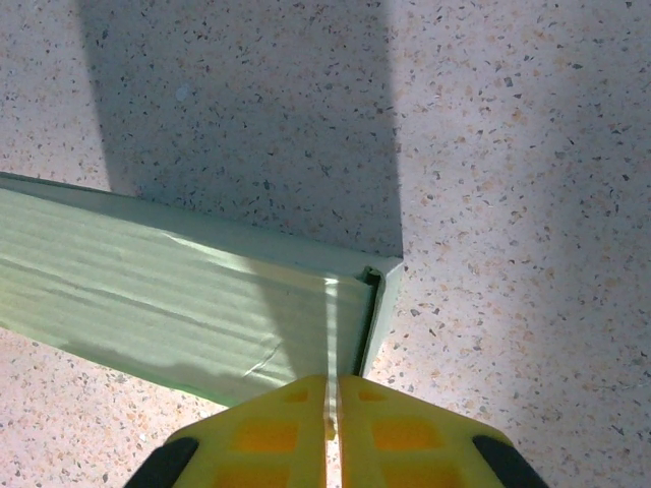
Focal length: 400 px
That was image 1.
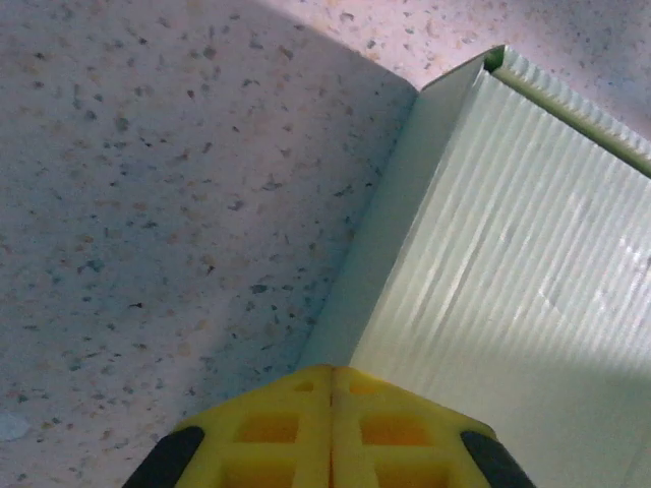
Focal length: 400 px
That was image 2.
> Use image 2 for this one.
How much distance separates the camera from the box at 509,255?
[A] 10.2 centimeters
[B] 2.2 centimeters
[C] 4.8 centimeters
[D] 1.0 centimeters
A
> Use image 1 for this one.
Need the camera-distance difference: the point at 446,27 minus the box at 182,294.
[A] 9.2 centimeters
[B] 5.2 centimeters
A
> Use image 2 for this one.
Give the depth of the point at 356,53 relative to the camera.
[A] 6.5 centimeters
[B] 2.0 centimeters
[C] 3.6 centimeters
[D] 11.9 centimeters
D
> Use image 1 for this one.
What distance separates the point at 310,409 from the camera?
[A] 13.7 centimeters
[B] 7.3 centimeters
B
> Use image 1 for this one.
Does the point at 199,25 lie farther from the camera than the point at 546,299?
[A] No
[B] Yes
B
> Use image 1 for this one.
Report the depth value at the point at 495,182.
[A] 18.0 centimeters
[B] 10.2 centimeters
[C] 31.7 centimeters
A
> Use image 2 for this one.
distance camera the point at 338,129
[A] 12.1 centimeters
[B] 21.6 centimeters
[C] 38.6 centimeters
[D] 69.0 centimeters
A
